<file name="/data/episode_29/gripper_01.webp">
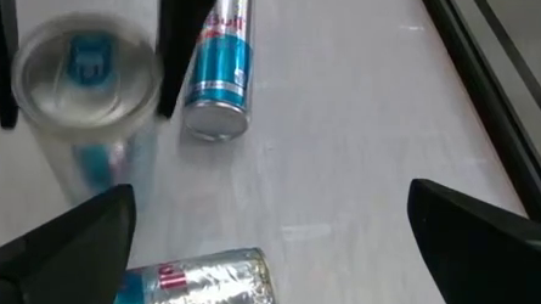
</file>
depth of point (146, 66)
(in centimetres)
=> 14.1cm from the camera.
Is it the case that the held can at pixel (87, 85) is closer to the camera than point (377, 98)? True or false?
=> True
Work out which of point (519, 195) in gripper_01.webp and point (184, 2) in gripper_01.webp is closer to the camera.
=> Pretty sure it's point (184, 2) in gripper_01.webp.
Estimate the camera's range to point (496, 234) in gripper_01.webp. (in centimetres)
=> It's roughly 8.3cm from the lens.
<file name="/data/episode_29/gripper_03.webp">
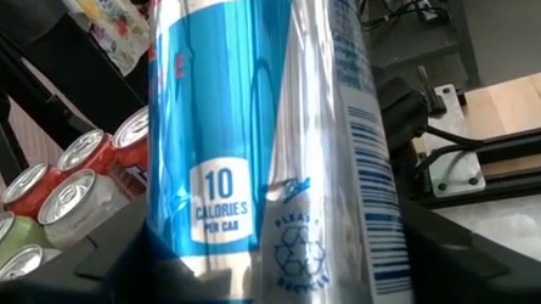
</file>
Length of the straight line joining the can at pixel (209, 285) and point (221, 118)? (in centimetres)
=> Best guess: 3.0cm.
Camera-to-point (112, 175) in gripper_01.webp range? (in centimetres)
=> Looks like 15.5cm.
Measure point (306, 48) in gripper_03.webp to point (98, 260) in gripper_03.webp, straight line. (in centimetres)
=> That's roughly 5.5cm.
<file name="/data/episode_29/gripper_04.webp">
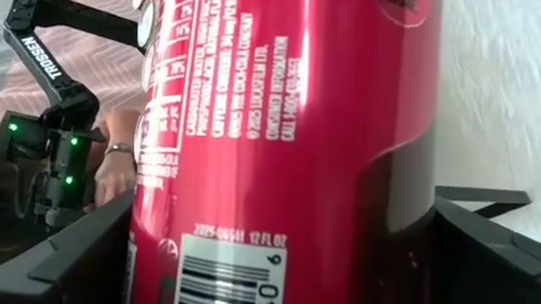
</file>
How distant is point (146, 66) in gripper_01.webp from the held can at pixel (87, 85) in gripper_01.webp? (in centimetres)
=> Looks like 2.3cm.
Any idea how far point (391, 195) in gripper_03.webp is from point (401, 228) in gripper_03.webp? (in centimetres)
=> ~0.7cm
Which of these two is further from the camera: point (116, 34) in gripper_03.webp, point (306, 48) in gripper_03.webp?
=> Point (116, 34) in gripper_03.webp is the more distant one.
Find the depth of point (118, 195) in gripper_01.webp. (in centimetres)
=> Close to 9.2cm.
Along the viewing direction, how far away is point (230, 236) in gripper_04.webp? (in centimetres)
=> I'd say 7.4cm.
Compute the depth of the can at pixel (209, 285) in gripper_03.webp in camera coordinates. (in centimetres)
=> It's roughly 6.9cm from the lens.
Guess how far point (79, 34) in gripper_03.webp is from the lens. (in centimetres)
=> 251.4cm, roughly.
